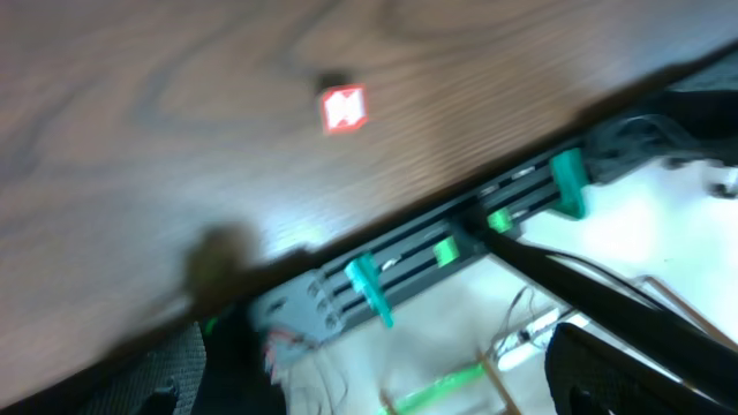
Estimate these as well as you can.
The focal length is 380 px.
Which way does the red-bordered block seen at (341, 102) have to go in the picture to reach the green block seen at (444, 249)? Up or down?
Down.
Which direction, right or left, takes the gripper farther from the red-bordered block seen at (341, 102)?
Right.
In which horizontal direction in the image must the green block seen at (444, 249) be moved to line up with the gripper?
Left.
